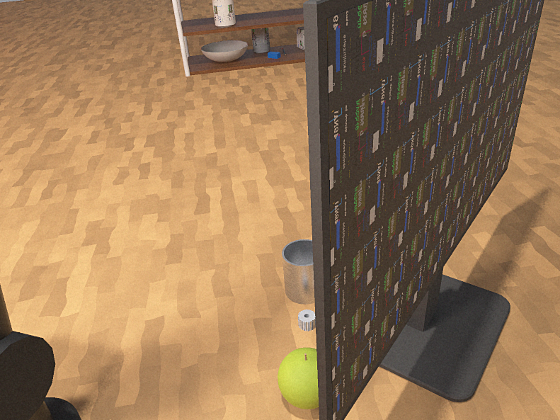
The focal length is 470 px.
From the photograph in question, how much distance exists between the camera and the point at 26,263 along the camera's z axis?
0.898m

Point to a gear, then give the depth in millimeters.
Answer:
[306,320], 699 millimeters

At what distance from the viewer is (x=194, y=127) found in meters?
1.409

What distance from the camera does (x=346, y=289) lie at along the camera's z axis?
35.9 cm

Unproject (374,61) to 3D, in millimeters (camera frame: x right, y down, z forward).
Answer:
(59, -92, 292)

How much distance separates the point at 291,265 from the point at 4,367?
0.396 m

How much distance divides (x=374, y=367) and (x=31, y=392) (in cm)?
35.4

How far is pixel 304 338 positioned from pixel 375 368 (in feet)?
0.708

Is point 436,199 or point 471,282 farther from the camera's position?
point 471,282

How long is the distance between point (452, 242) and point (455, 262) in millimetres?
209

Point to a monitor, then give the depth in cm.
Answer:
[407,182], 40.6 cm

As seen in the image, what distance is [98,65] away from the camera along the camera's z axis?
6.883 ft

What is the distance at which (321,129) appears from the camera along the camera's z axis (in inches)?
10.34

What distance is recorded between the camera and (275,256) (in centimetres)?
86.4

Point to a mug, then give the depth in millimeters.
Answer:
(299,274), 721 millimeters

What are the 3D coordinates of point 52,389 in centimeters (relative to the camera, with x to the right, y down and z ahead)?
(-31.7, 24.9, 65.0)

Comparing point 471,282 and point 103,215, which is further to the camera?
point 103,215

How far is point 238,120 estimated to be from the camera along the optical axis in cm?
143.2

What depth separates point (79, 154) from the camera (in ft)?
4.287

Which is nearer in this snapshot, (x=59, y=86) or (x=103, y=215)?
(x=103, y=215)
